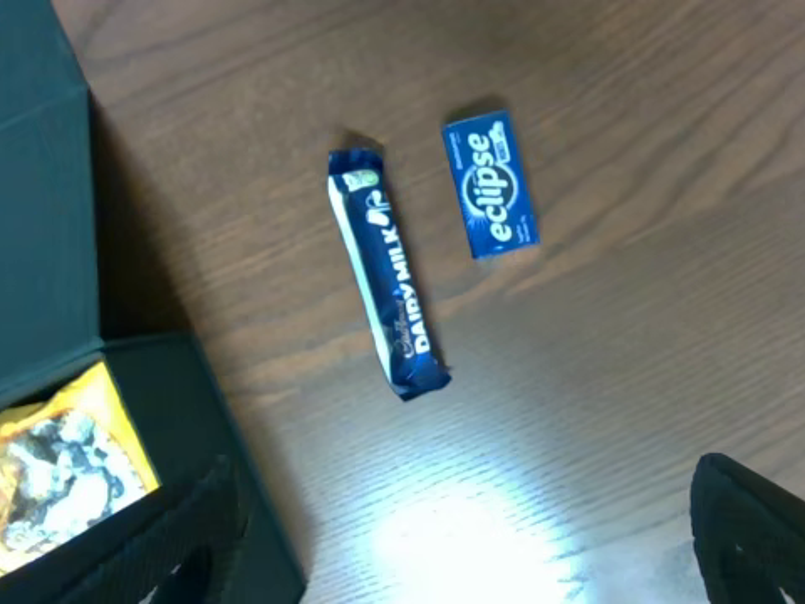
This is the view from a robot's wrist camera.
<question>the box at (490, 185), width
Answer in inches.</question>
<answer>about 1.5 in</answer>
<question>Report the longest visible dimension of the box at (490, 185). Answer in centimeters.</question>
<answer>about 7.6 cm</answer>
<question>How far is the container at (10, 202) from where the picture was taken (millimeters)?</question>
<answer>about 314 mm</answer>
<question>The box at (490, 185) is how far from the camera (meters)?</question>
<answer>about 0.303 m</answer>
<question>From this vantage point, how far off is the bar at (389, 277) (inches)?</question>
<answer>about 12.0 in</answer>
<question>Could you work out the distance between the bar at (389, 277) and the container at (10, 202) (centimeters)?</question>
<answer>about 22.7 cm</answer>
